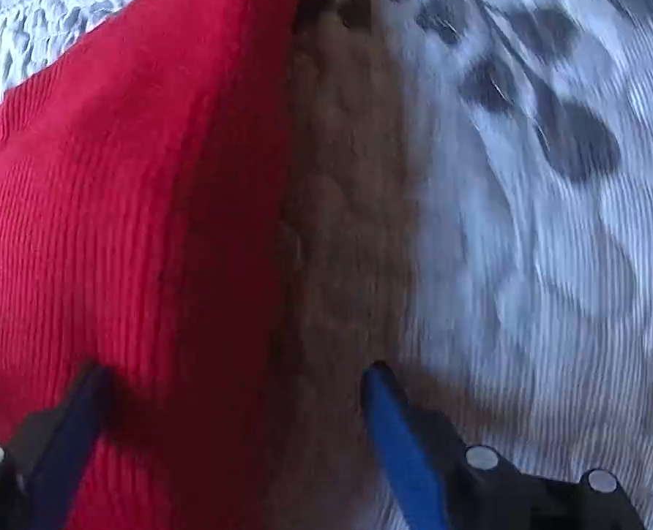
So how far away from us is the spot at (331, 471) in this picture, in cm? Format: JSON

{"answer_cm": 12.6}

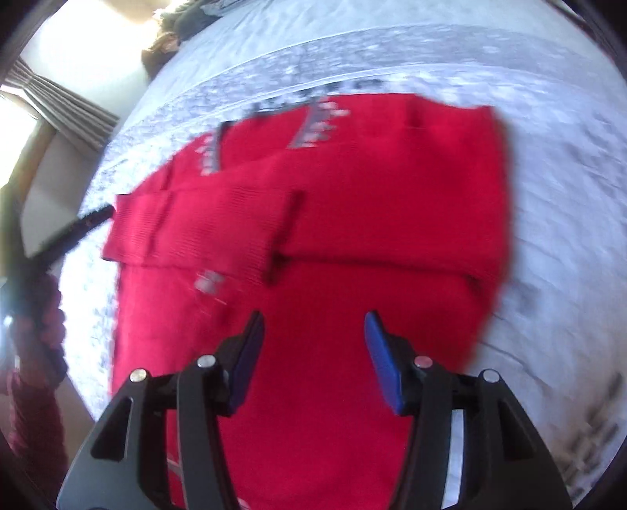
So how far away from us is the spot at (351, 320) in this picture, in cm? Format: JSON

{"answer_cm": 14.8}

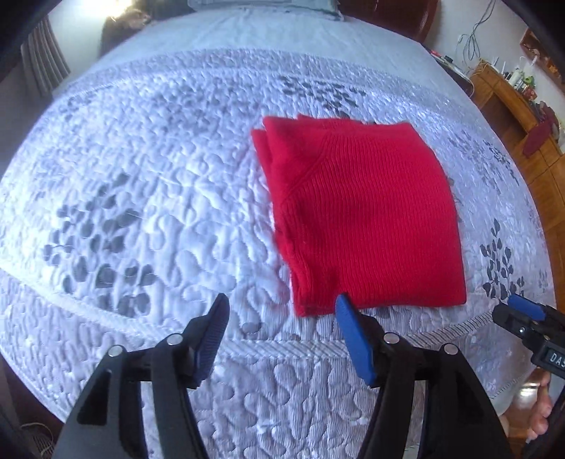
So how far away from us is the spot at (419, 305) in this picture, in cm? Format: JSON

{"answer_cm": 18.0}

